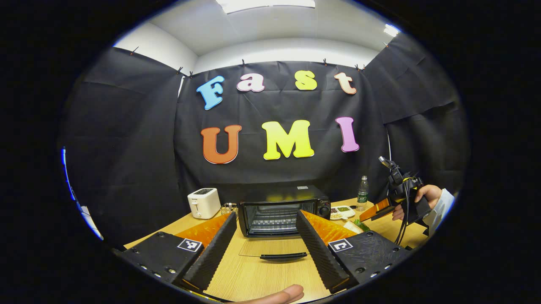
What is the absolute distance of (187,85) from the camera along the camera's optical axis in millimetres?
880

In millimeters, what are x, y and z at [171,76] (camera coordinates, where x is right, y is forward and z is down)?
(-780, 693, -722)

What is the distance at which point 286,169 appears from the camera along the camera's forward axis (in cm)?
82.5

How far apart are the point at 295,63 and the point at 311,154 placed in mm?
934

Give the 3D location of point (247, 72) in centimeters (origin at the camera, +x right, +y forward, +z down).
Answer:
(-18.1, 94.7, -80.1)

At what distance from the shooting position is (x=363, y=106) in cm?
81.0

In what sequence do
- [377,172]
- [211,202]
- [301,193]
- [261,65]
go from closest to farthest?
[301,193] → [211,202] → [377,172] → [261,65]

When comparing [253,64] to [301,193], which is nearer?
[301,193]

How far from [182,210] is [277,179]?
757mm

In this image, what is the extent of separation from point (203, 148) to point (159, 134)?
34.8 centimetres

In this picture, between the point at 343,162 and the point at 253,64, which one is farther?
the point at 253,64

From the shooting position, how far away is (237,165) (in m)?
0.847

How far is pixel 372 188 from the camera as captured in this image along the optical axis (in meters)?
0.747

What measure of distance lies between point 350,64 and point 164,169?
1.992m

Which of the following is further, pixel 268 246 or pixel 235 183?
pixel 235 183

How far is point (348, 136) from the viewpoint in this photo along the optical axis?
80.5cm

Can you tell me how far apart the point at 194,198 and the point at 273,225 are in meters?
0.389

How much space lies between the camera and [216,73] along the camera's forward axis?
3.099 ft

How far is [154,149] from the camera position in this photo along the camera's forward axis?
637 mm

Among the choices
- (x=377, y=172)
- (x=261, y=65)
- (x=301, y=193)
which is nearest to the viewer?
(x=301, y=193)

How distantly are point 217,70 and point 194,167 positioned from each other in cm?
99.3

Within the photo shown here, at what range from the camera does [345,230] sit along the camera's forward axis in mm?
82

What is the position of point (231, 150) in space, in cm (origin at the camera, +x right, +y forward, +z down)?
(-24.2, 86.3, -3.1)
